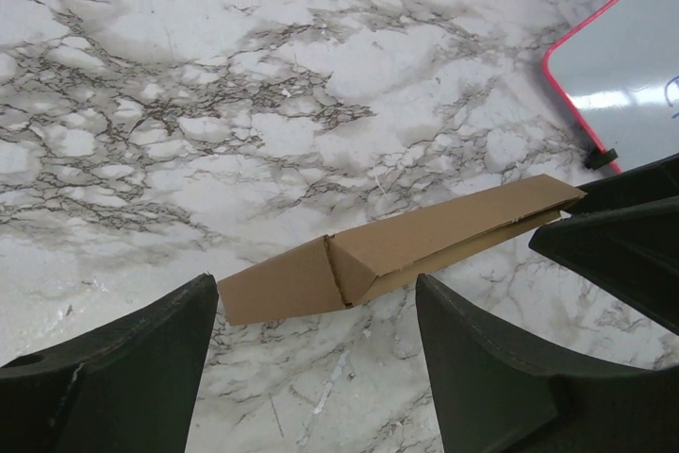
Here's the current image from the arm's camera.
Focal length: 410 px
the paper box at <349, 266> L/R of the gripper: Right
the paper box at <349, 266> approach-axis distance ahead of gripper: 1.4 centimetres
